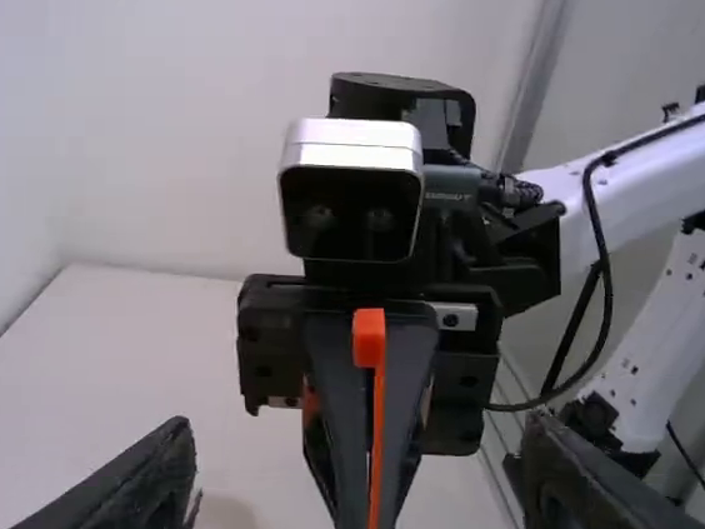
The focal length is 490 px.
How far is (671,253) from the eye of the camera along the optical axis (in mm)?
404

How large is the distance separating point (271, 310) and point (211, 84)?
737 millimetres

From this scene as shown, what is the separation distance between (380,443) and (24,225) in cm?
82.9

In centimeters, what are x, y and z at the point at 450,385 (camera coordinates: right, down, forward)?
(4.0, 5.0, 20.0)

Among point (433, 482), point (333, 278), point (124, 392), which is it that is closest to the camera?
point (333, 278)

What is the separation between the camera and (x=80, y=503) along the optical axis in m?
0.06

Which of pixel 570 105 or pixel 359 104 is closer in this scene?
pixel 359 104

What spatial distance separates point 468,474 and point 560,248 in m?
0.43

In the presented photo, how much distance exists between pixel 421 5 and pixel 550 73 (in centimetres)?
24.9

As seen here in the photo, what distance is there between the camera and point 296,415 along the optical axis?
65.8 cm

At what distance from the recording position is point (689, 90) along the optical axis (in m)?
0.84

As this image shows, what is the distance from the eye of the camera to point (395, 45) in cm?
81.1

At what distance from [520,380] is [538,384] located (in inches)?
10.30

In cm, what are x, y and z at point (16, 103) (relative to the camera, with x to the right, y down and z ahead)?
(-49.8, -23.9, 71.9)

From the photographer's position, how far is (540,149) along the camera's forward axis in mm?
887

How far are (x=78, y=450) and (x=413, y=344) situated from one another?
1.777ft

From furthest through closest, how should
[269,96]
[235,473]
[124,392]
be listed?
[269,96] > [124,392] > [235,473]

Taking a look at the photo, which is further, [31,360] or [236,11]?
[236,11]

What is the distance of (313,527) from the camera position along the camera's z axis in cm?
51.4

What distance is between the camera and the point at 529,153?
88.6 cm

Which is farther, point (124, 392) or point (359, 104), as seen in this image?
point (124, 392)

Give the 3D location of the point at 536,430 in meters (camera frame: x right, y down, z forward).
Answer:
(0.033, 0.030, 0.087)

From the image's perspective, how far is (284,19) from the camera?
777 mm
